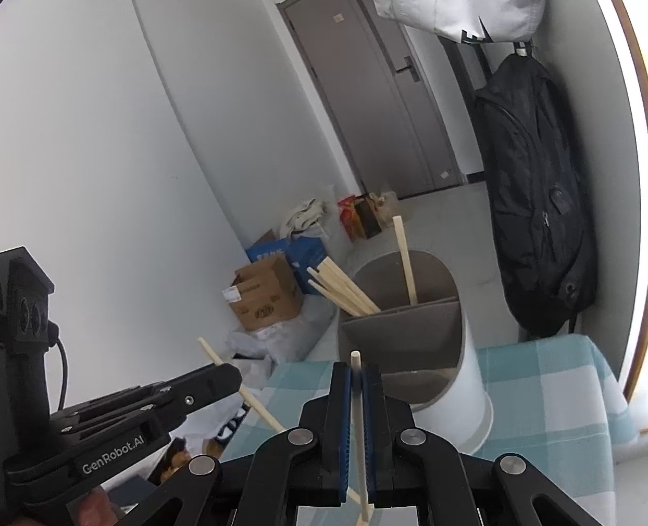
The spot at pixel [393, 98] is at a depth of 219 cm.
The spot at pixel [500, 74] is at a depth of 38 cm.
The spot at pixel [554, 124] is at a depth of 31 cm.
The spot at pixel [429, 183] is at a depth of 244 cm.
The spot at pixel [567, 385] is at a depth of 24 cm.
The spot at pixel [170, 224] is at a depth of 119 cm.
